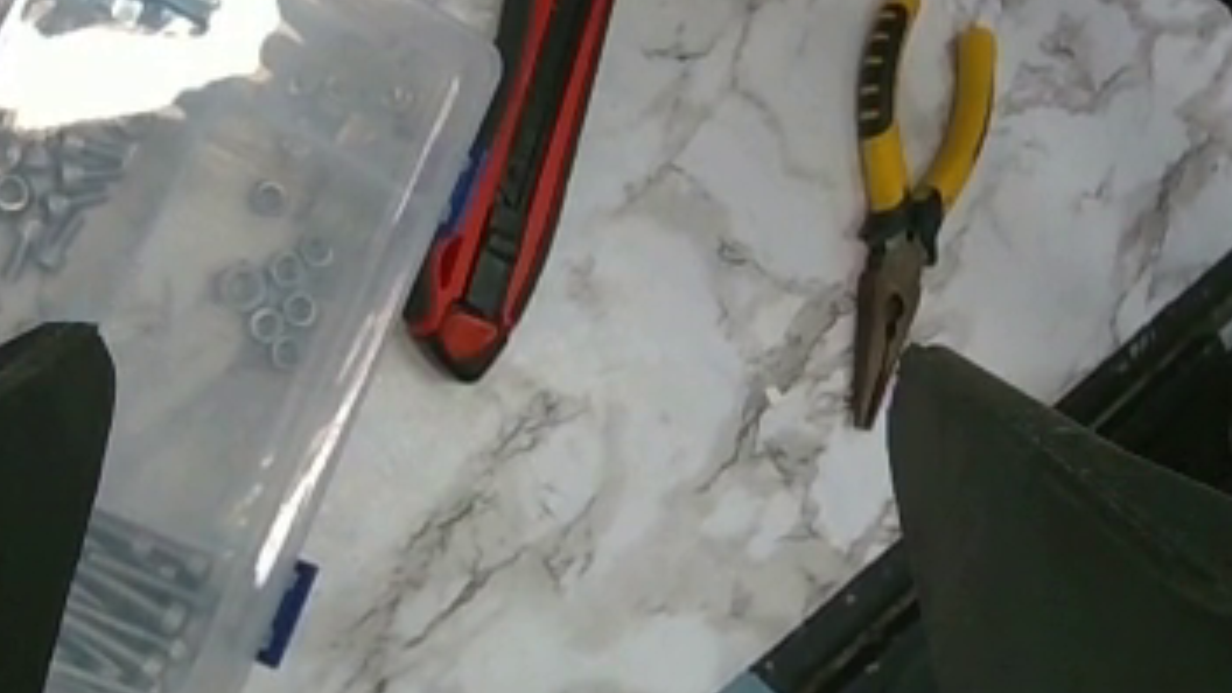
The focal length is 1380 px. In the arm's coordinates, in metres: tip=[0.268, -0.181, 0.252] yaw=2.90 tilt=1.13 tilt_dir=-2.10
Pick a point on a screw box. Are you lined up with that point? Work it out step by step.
Screw box: pixel (173, 127)
Where the gripper would land if it went straight down: (50, 420)
Error right in the image: about 0.026 m
Error up in the image: about 0.078 m
Image right, in the arm's axes = (cos(yaw), sin(yaw)) = (cos(2.90), sin(2.90)) = (-0.971, 0.239)
Image up, in the arm's axes = (-sin(yaw), cos(yaw)) = (-0.239, -0.971)
Move = error right * image right + error up * image up = 0.026 * (-0.971, 0.239) + 0.078 * (-0.239, -0.971) = (-0.044, -0.070) m
Target = tip + move = (0.268, -0.181) + (-0.044, -0.070) = (0.224, -0.251) m
Length of the move = sqrt((-0.044)^2 + (-0.070)^2) = 0.083 m
Lined up (within 0.02 m)? 0.083 >= 0.02, so no
